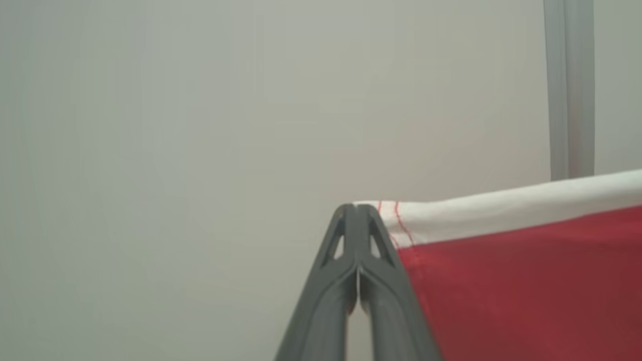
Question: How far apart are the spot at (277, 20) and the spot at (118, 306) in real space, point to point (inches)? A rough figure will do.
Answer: Roughly 12 in.

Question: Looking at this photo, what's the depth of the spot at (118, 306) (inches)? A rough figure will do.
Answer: Roughly 13 in.

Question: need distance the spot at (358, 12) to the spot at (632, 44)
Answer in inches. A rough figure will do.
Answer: Roughly 14 in.

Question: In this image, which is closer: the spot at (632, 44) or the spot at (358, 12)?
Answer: The spot at (358, 12).

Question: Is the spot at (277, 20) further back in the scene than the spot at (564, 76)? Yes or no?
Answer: No.

